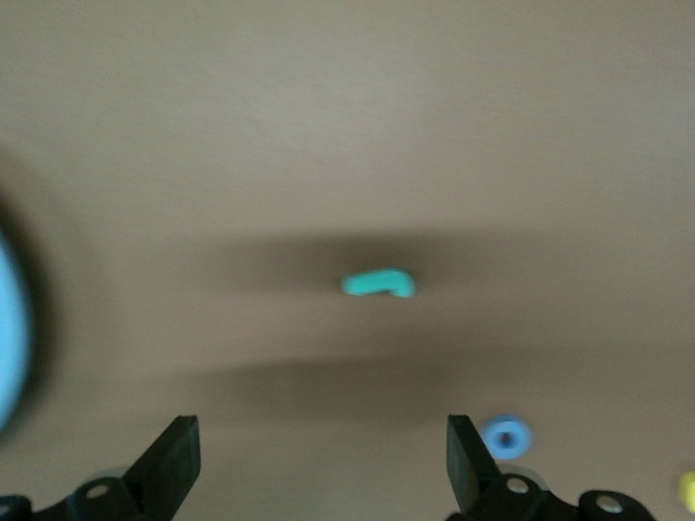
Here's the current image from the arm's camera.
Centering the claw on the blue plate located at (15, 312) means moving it 0.151m to the left and 0.036m up.
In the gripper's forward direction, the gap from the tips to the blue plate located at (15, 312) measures 0.040m.
